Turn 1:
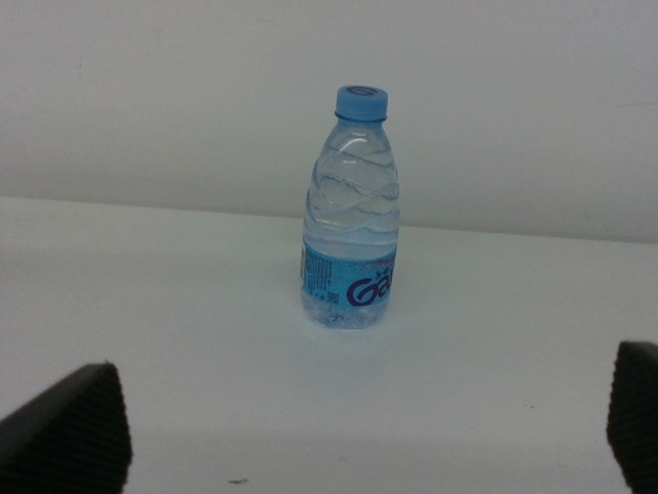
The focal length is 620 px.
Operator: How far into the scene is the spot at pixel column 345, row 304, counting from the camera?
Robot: Roughly 40.4 centimetres.
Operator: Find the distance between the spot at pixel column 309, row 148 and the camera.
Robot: Roughly 62.0 centimetres.
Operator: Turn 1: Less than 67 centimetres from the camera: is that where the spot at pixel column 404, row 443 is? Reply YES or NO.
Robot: YES.
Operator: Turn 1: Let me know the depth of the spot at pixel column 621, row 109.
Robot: Roughly 59.9 centimetres.
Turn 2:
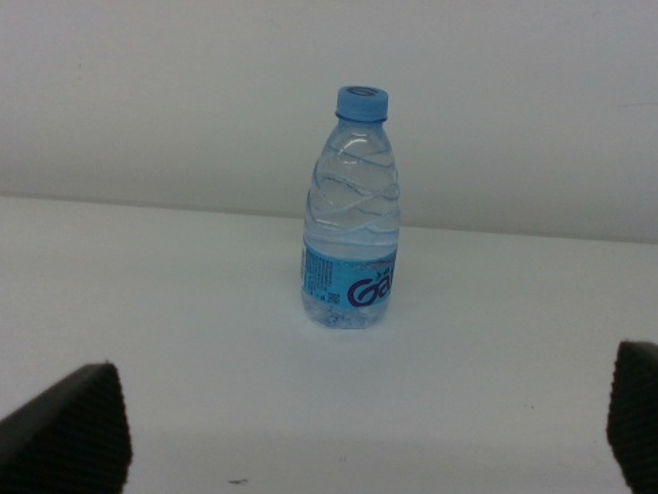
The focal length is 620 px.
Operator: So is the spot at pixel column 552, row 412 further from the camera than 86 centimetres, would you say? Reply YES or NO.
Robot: NO.
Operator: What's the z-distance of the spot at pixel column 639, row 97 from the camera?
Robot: Roughly 59.2 centimetres.
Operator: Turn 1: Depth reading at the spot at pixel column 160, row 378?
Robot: Roughly 38.6 centimetres.
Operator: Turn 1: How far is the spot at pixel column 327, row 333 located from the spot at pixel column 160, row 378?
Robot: Roughly 12.1 centimetres.
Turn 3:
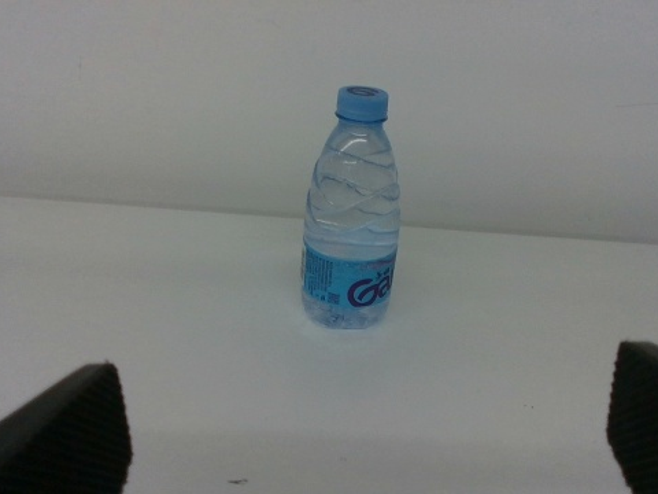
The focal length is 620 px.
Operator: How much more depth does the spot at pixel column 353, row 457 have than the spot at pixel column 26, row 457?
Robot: Roughly 25.1 centimetres.
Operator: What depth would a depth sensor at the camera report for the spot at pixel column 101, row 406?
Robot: Roughly 11.3 centimetres.
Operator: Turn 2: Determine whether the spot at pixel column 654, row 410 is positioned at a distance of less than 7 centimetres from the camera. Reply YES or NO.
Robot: NO.
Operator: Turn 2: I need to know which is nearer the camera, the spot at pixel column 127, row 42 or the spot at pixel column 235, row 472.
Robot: The spot at pixel column 235, row 472.
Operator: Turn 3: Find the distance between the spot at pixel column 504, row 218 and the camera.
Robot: Roughly 65.7 centimetres.
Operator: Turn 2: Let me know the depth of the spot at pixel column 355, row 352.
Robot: Roughly 43.1 centimetres.
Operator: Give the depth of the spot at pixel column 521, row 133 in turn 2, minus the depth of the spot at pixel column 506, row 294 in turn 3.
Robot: 9.1 centimetres.
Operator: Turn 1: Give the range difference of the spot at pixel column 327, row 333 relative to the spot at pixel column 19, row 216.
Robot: Roughly -11.4 centimetres.
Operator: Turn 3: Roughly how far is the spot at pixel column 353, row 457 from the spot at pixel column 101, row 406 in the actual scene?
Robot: Roughly 25.3 centimetres.
